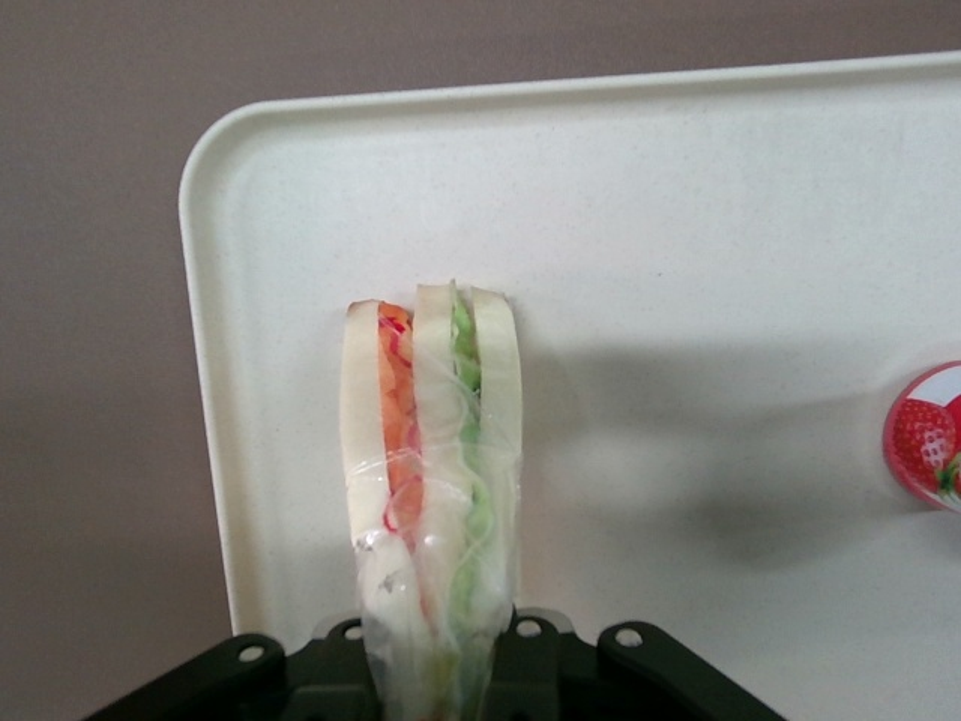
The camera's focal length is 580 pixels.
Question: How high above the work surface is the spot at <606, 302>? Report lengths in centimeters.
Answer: 0.0 cm

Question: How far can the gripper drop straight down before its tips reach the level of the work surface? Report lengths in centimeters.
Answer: 4.7 cm

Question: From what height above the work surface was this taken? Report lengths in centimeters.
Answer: 19.9 cm

